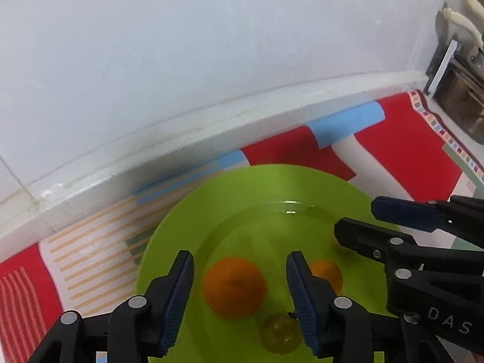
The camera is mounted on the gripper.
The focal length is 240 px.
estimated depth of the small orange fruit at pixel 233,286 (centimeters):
13.2
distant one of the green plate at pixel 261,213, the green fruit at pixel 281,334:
green plate
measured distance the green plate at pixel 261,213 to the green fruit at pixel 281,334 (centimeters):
9.7
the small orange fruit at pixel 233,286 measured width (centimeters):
3.8
